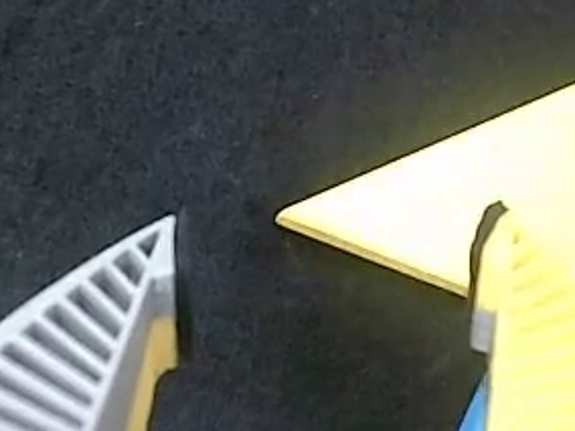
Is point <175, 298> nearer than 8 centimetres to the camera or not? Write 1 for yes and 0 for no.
0
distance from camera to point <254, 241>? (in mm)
172 millimetres.
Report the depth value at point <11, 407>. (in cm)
9.8 centimetres.
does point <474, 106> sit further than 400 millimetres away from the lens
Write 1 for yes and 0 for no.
0
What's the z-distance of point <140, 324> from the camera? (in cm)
11.5 centimetres.
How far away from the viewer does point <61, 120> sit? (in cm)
17.0 centimetres.
